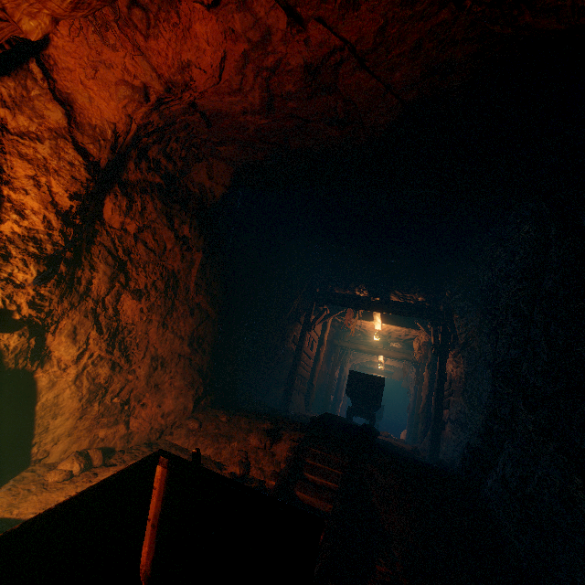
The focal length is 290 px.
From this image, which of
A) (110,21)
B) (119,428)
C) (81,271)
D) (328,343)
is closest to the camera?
(110,21)

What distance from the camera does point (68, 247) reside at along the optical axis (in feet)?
10.1

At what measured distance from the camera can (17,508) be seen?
2.89 metres

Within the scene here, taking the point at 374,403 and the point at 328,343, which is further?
the point at 328,343

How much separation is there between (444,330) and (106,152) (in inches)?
343

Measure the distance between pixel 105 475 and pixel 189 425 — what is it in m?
1.22

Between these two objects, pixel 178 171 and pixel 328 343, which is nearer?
pixel 178 171

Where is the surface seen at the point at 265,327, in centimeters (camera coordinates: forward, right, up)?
(844, -78, -102)

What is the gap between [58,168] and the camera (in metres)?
2.71

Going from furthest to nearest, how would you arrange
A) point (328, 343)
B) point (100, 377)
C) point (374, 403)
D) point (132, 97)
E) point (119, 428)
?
point (328, 343)
point (374, 403)
point (119, 428)
point (100, 377)
point (132, 97)

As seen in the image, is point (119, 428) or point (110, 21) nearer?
point (110, 21)

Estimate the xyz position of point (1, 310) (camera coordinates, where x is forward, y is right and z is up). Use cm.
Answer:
(270, -268, -16)

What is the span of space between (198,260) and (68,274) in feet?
6.45

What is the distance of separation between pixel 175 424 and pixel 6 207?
362cm

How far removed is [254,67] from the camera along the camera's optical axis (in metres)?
2.60

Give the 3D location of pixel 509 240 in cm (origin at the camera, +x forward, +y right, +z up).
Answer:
(526, 391, 93)

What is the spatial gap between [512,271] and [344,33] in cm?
468

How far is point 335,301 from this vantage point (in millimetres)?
9531

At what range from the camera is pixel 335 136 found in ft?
11.6

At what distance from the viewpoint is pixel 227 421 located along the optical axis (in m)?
4.66

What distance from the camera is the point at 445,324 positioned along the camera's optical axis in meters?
8.51

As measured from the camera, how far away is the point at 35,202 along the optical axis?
270cm

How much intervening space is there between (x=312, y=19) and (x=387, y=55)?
0.60 meters
